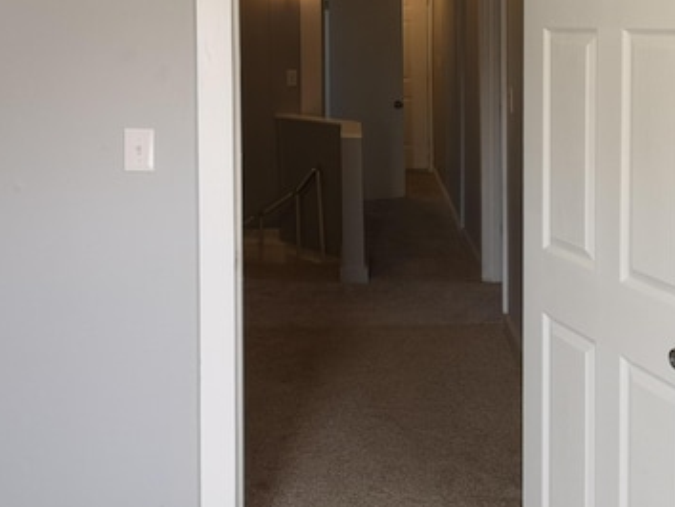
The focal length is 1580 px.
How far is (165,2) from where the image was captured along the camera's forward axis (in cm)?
413

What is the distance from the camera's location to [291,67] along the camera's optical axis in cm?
1182

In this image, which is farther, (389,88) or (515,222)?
(389,88)

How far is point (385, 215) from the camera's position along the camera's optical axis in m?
12.9

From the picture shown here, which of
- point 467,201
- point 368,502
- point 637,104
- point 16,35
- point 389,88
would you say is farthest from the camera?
point 389,88

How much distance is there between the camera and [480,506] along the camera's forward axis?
16.4ft

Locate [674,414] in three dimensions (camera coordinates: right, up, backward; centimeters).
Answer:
(70, -33, -326)

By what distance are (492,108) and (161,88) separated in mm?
5184

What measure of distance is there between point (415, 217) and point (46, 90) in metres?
8.60

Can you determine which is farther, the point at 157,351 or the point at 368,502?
the point at 368,502

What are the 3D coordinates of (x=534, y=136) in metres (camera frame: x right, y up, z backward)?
(0.50, 0.30, -3.99)

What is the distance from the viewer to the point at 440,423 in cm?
605

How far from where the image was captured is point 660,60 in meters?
3.28

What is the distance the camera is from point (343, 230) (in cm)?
937

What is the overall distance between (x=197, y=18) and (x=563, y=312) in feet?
3.98

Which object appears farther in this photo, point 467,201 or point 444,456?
point 467,201

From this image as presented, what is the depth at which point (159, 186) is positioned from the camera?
418 cm

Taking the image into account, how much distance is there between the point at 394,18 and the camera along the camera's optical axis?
564 inches

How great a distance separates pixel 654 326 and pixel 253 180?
8645mm

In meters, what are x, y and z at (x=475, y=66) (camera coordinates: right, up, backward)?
(0.87, 1.19, -9.97)

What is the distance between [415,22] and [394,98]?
2401 mm

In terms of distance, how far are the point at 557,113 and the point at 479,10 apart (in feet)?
18.5

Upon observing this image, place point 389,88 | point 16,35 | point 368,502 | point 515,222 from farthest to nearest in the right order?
point 389,88 > point 515,222 > point 368,502 > point 16,35
